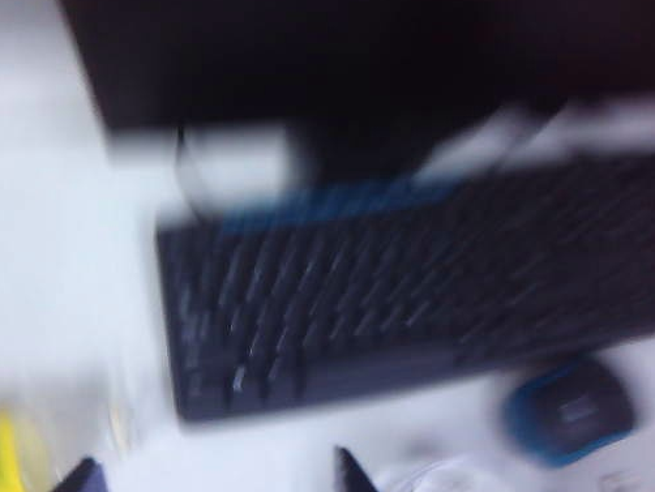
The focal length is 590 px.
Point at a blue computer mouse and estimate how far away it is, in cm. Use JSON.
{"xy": [573, 410], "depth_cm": 37.4}
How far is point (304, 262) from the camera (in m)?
0.41
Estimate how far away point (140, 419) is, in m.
0.40
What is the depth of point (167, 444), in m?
0.39
